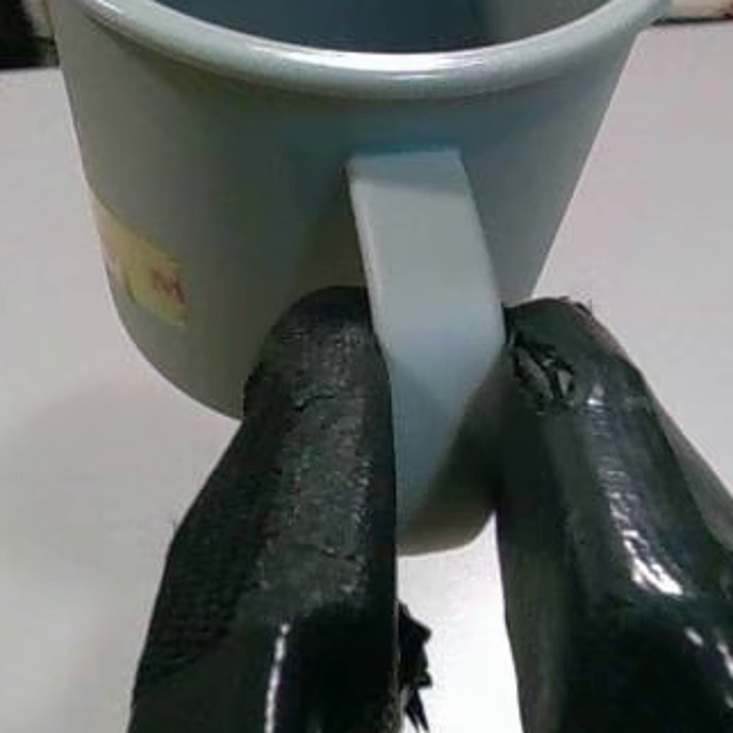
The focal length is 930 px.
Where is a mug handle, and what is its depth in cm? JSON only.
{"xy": [424, 242], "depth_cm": 8.6}
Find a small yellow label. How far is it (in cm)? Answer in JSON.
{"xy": [139, 265], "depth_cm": 12.4}
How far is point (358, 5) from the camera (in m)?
0.161
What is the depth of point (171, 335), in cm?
13.1
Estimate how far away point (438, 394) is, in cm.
8.1
